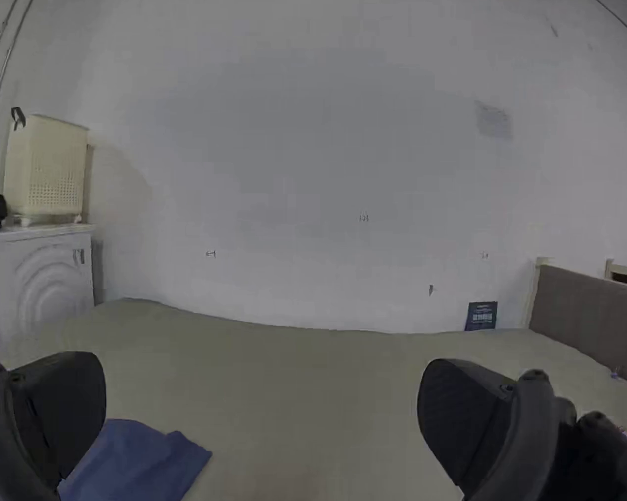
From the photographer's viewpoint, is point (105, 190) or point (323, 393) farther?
point (105, 190)

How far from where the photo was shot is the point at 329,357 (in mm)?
899

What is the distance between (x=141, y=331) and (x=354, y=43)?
1497mm

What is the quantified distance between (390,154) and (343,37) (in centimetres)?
59.7

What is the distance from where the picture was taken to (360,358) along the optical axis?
2.973 feet

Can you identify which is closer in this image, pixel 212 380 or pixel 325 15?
pixel 212 380

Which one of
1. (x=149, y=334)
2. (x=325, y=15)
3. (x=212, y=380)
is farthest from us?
(x=325, y=15)

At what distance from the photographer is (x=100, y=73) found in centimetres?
102.0

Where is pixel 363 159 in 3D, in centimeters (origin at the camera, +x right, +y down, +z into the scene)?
(21.5, -37.3, 112.1)

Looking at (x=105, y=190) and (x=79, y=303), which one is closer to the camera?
(x=79, y=303)

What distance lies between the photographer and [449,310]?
1.20 meters

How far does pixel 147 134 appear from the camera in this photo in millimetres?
1087

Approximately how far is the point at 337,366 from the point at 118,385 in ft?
2.04

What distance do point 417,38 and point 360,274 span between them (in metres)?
1.15

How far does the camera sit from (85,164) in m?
1.09

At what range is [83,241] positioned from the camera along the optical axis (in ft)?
3.19

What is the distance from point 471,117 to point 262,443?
1446 mm

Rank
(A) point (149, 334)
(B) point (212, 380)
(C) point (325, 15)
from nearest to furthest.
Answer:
(B) point (212, 380) < (A) point (149, 334) < (C) point (325, 15)

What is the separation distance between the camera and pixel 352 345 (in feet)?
3.29

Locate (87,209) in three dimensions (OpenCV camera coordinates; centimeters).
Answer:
(-116.5, -19.6, 112.9)

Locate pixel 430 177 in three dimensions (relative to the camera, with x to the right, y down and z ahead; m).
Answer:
(0.514, -0.300, 1.136)

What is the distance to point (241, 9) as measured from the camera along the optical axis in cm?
100.7

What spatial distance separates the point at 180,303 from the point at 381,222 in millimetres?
963
